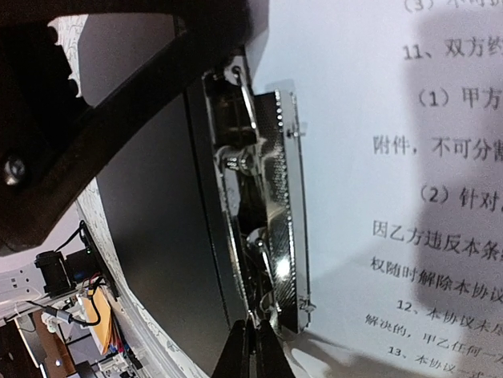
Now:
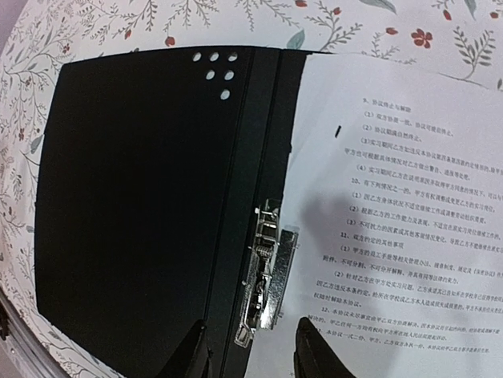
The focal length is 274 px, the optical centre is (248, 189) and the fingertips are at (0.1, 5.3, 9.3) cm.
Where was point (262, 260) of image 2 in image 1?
[240, 177]
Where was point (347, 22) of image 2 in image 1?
out of view
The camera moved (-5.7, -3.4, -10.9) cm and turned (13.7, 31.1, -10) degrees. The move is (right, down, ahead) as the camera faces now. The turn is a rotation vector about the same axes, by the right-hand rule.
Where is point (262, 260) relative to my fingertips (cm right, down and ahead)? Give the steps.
In image 1: (240, 177)
Lens distortion: small
With the camera's turn undone = (240, 177) rotated by (-13.7, -31.1, 10) degrees = (66, 232)
Parallax in x = 66 - 262 = -196 px
Pixels from centre = 66 - 248 = -182 px
Depth = (focal length * move right - pixels from centre * move ahead) / parallax = (274 * (-5.7) - (-182) * (-10.9)) / (-196) = (-1561.8 - 1983.8) / (-196) = -3545.6 / (-196) = 18.1 cm
Right of the camera = (x - centre x) * depth / focal length = (262 - 248) * 18.1 / 274 = 0.9 cm
Down from the camera = (y - centre y) * depth / focal length = (260 - 189) * 18.1 / 274 = 4.7 cm
From the fingertips = (right, down, depth) - fingertips = (0.9, 4.7, 18.1) - (0.1, 5.3, 9.3) = (0.8, -0.6, 8.8) cm
Between the fingers? no
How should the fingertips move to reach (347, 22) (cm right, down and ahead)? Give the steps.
In image 1: out of view, so can't triangulate
Depth: about 16.1 cm
Right of the camera: about 7.0 cm
Down from the camera: about -11.8 cm
From the fingertips = (right, down, depth) - fingertips = (7.0, -11.8, 16.1) - (0.1, 5.3, 9.3) = (6.9, -17.1, 6.8) cm
Between the fingers? no
